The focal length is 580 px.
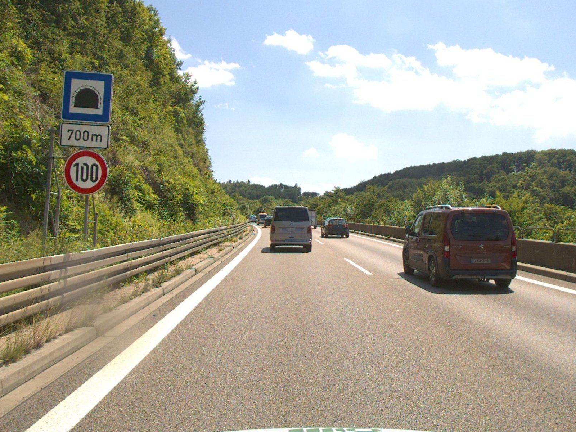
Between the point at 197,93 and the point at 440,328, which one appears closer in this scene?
the point at 440,328

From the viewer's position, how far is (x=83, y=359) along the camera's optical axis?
244 inches

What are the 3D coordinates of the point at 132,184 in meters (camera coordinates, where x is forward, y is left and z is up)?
(23.71, 6.30, 1.22)

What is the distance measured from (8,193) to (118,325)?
7125 millimetres

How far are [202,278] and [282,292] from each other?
311 centimetres

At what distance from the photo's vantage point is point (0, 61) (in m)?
17.4

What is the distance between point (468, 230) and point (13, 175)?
10.2 metres

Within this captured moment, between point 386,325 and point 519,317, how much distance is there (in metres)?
2.48

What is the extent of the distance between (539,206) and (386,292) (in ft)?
118

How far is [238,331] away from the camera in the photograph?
786cm

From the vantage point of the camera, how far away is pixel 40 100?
21.7m

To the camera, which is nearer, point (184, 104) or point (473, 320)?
point (473, 320)

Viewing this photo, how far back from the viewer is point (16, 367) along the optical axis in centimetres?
544

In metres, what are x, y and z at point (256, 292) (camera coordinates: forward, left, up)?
(11.74, 0.64, -1.47)

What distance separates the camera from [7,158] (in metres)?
13.5

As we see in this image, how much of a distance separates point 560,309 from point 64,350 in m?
7.86

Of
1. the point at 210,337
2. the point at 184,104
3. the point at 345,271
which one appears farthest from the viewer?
the point at 184,104

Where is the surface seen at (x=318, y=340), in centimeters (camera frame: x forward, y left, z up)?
(729, -39, -148)

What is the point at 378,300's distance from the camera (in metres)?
10.8

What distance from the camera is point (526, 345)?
23.2ft

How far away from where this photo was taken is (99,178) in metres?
10.1

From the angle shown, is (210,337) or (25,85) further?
(25,85)

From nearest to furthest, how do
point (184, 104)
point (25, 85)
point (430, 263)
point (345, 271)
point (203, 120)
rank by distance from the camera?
point (430, 263) < point (345, 271) < point (25, 85) < point (184, 104) < point (203, 120)
